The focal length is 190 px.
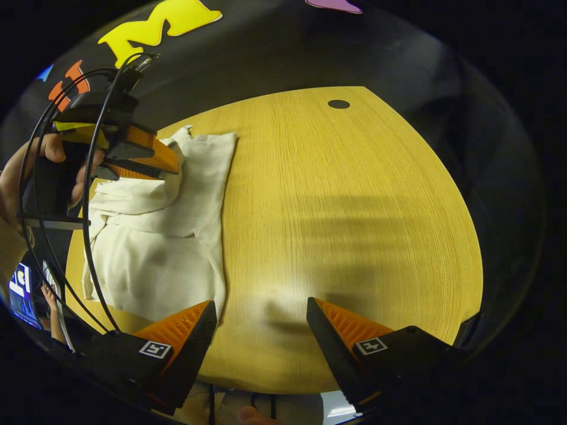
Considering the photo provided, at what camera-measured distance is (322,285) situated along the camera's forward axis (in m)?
0.210

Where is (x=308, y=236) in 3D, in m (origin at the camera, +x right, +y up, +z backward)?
(0.033, -0.036, -0.244)

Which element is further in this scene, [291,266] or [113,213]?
[113,213]

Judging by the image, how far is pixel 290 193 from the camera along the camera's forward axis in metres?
0.284

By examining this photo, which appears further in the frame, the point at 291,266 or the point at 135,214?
the point at 135,214

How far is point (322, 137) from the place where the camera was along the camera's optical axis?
33.8 cm

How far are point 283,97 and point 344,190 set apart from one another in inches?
16.00

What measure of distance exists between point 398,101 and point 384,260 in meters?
0.595

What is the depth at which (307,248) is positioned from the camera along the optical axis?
0.775 feet

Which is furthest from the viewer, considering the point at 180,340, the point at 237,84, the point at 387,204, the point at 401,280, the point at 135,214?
the point at 237,84

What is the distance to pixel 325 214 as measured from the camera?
0.256 meters

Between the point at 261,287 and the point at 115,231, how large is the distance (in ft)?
1.178

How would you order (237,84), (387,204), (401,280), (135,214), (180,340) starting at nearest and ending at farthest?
(180,340) → (401,280) → (387,204) → (135,214) → (237,84)

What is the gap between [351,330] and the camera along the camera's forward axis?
90 mm

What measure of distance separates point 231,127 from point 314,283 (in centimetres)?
42.7

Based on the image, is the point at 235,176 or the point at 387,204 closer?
the point at 387,204

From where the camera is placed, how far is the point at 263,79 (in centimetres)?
42.9

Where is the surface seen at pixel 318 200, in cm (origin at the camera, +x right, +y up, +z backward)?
(5.0, 2.0, -26.9)

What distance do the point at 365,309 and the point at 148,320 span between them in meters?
0.329

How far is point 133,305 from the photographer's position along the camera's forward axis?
21.3 centimetres

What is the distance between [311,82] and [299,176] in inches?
16.73

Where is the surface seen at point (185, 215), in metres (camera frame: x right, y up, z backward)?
(-0.158, -0.005, -0.278)

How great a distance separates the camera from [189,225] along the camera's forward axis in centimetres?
26.7
